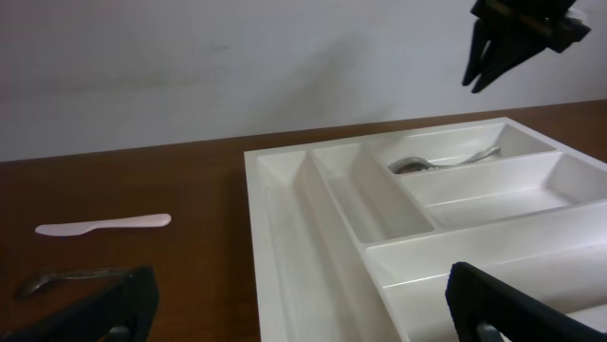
- the spot at pixel <59, 170> camera range: 0.530 m
- direct distance the spot at pixel <525, 278>–the spot at pixel <40, 293>: 0.475 m
- the spot at pixel <198, 303> camera depth: 0.287 m
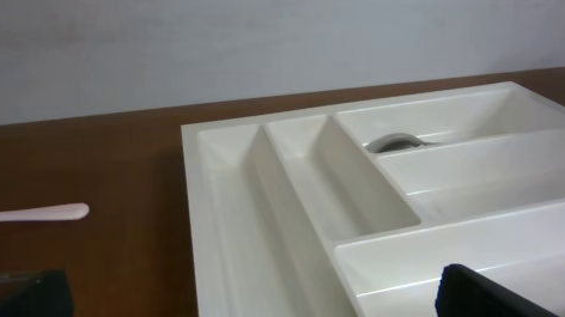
- the spot at pixel <103, 292> camera range: 0.301 m
- direct distance the spot at pixel <23, 244>–the spot at pixel <426, 225>: 0.351 m
- the spot at pixel <53, 89> camera depth: 0.546 m
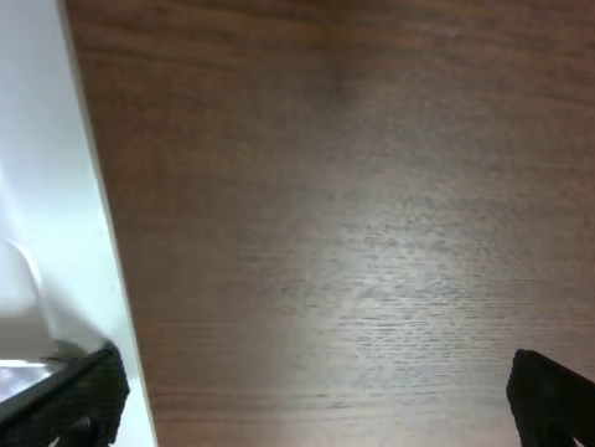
- the spot at pixel <427, 191> camera range: 0.139 m
- direct distance the spot at pixel <15, 57>–the spot at pixel <428, 118>: 0.105 m
- the spot at pixel <428, 118> camera depth: 0.124 m
